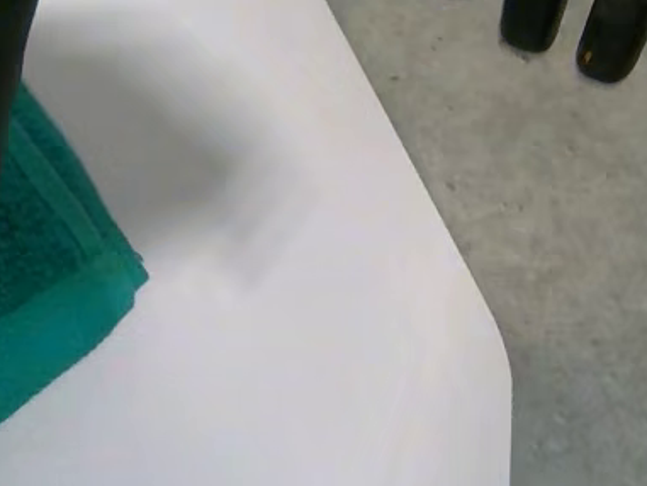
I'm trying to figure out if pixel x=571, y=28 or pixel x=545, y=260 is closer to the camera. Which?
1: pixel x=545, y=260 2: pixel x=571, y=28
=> 2
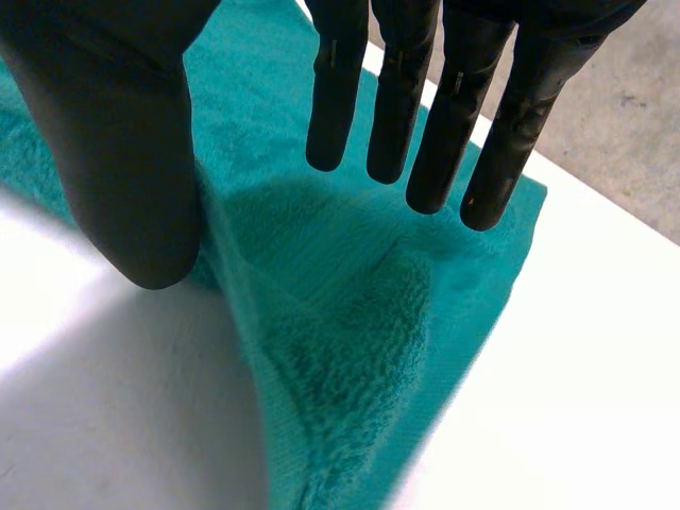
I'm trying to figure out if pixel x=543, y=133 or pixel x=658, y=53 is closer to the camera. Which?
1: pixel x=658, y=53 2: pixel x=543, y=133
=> 1
